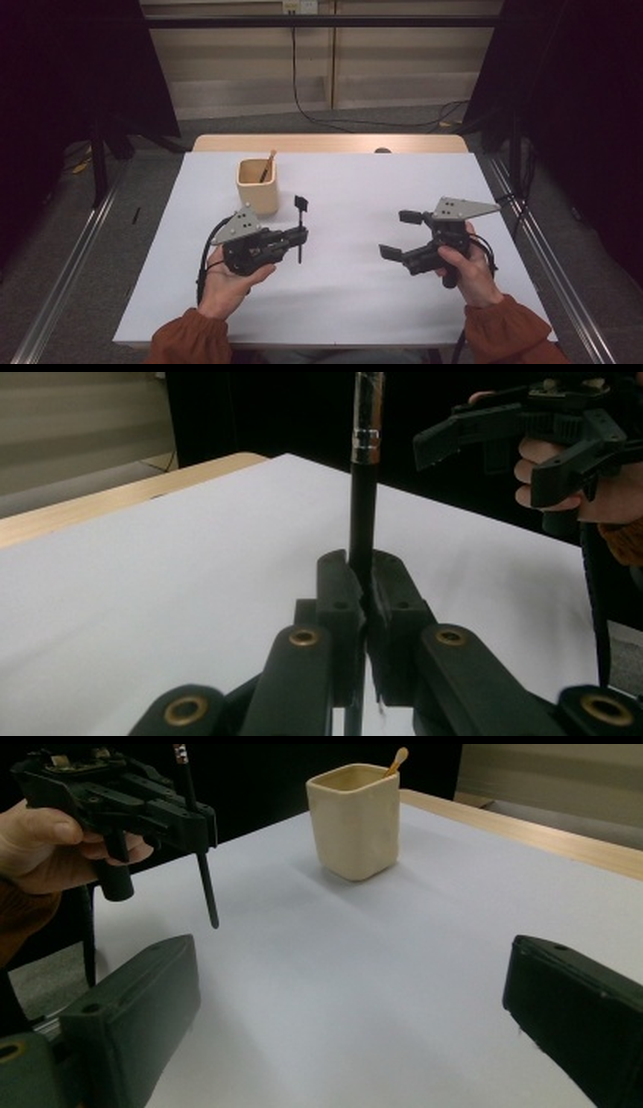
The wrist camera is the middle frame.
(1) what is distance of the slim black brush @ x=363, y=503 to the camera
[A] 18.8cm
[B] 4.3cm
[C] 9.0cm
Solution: [C] 9.0cm
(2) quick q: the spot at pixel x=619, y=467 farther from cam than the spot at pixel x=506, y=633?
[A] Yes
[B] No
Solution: [B] No
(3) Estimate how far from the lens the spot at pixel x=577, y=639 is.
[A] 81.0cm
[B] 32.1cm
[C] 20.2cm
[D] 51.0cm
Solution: [B] 32.1cm
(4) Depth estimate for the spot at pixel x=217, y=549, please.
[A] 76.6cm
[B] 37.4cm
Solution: [B] 37.4cm
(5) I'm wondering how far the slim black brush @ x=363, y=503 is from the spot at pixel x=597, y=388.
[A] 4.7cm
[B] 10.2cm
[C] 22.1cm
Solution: [C] 22.1cm
